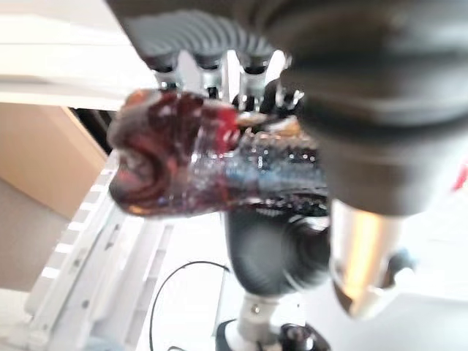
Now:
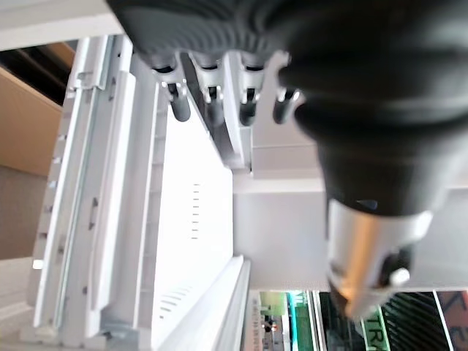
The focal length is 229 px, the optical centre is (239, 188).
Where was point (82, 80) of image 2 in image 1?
hidden
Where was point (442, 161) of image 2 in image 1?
on the gripper
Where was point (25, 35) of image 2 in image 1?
[119, 100]
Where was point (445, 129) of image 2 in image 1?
on the gripper
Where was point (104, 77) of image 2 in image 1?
hidden
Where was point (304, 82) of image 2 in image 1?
on the gripper
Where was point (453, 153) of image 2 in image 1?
on the gripper
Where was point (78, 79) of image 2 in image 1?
hidden
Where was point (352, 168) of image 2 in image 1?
on the gripper
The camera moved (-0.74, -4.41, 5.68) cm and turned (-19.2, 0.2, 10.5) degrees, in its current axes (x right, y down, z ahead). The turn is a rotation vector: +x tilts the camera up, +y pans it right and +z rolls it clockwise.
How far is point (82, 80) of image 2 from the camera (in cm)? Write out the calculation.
Same point in image 1: hidden, so can't triangulate
Depth ≈ 26.3 cm
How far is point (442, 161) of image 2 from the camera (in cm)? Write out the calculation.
Same point in image 1: it moves with the camera, so can't triangulate
Depth ≈ 5.8 cm
